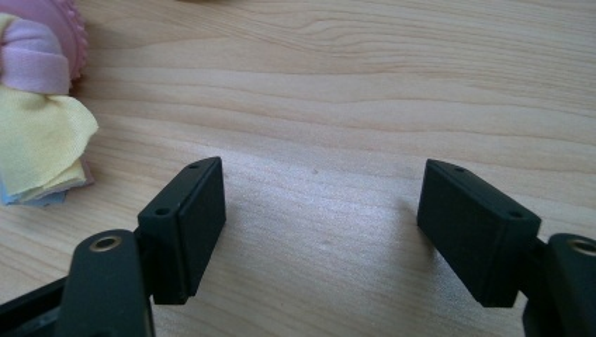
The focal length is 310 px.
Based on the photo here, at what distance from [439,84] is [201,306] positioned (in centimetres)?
12.7

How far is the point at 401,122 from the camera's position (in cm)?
12.3

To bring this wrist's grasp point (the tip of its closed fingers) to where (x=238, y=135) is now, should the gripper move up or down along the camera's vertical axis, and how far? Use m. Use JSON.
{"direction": "up", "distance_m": 0.019}

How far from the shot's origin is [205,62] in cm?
13.9

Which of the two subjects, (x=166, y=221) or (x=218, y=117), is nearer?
(x=166, y=221)

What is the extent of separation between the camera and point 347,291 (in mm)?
93

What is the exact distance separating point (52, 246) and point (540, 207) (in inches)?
6.51

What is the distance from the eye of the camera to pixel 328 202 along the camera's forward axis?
107 millimetres

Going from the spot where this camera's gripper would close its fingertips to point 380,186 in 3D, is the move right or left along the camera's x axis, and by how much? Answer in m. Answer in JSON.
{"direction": "right", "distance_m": 0.021}

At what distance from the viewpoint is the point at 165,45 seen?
5.68 inches

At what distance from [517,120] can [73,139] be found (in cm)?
16.2

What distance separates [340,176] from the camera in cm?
11.2

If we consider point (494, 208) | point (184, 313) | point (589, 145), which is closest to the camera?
point (494, 208)

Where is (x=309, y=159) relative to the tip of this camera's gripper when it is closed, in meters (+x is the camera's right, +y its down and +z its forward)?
(-0.004, -0.010, 0.003)

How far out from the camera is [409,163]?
11.4cm

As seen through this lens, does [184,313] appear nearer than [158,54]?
Yes

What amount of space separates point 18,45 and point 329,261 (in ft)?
0.365

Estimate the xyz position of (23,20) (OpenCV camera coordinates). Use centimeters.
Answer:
(-8.0, -4.3, 8.9)

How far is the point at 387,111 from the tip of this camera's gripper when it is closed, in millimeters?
44

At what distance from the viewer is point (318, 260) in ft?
0.318

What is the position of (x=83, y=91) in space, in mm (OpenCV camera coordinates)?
(-92, -33, 130)

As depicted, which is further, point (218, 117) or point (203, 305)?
point (218, 117)

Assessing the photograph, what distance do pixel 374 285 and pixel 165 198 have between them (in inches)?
2.58

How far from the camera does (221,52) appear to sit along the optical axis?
0.142 m

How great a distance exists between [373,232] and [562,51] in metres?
0.134

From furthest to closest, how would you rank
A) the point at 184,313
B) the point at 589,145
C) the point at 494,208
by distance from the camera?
the point at 589,145
the point at 184,313
the point at 494,208

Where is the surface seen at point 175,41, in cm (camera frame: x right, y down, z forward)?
(-5.9, -6.1, 14.6)
